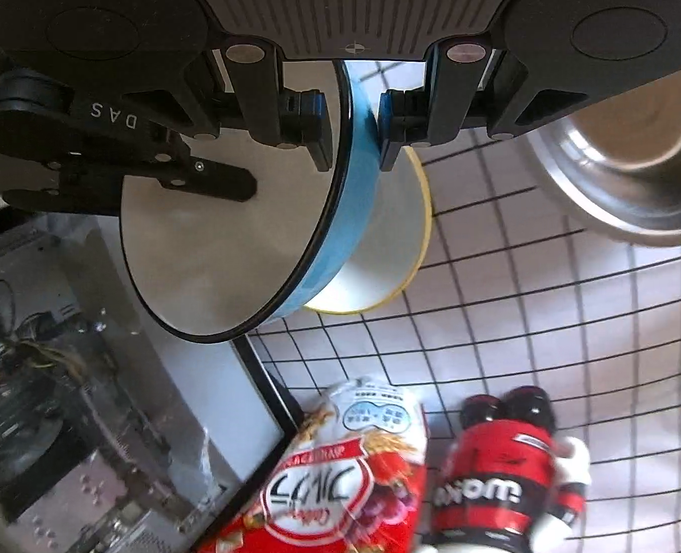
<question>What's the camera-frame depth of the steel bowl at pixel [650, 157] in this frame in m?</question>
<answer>0.166 m</answer>
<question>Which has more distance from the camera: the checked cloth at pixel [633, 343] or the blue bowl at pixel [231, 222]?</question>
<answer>the checked cloth</answer>
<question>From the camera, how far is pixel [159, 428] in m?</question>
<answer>0.304 m</answer>
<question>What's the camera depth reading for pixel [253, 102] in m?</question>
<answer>0.074 m</answer>
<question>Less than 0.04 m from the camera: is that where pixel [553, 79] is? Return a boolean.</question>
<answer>false</answer>
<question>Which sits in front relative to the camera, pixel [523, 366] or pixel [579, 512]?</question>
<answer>pixel [579, 512]</answer>
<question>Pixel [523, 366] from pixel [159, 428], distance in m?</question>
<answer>0.337 m</answer>
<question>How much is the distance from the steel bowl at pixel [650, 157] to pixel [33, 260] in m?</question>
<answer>0.448 m</answer>
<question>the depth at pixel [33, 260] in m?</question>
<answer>0.225 m</answer>
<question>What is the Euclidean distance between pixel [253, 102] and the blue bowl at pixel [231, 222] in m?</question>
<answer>0.109 m</answer>
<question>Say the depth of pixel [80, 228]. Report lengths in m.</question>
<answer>0.265 m</answer>
